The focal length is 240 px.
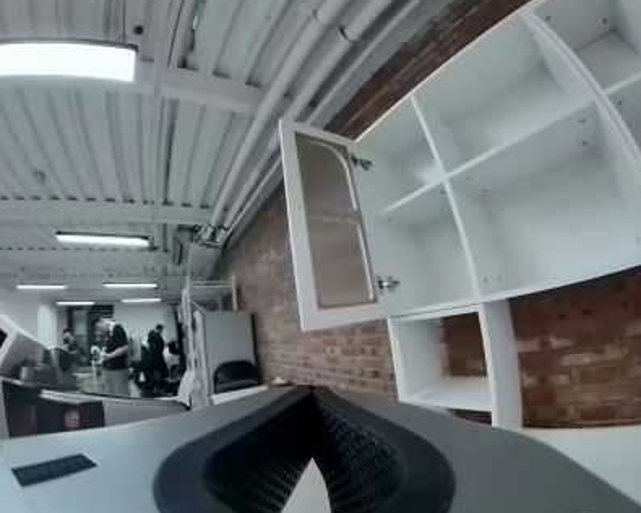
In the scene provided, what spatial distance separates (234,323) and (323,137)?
2.123m

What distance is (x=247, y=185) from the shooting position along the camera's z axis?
2069mm

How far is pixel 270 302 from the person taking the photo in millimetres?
2210

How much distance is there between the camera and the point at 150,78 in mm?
1134

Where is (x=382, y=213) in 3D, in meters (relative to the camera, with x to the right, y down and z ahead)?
(0.197, -0.138, 0.764)

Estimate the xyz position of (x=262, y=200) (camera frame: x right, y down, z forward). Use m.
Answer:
(-0.605, -0.583, 2.480)

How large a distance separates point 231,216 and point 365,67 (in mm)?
1962

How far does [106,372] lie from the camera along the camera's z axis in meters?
2.253

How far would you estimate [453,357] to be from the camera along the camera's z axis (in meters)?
0.814

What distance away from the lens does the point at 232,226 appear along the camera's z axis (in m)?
2.785

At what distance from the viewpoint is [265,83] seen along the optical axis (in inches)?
60.35

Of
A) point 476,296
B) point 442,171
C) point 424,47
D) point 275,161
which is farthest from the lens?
point 275,161

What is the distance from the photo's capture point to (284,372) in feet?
6.341

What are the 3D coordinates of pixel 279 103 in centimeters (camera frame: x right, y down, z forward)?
(-29.0, -110.0, 159.0)

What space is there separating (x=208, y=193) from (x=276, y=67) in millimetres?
1813

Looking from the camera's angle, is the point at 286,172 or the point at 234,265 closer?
the point at 286,172

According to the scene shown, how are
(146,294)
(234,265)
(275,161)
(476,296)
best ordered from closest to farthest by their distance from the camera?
1. (476,296)
2. (275,161)
3. (234,265)
4. (146,294)

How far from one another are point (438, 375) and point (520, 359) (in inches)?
10.90

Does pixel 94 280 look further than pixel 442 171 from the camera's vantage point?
Yes

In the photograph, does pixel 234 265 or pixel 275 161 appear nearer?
pixel 275 161

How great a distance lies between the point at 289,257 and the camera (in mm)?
1916

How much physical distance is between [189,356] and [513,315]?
3151 mm

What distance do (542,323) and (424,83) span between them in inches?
31.68
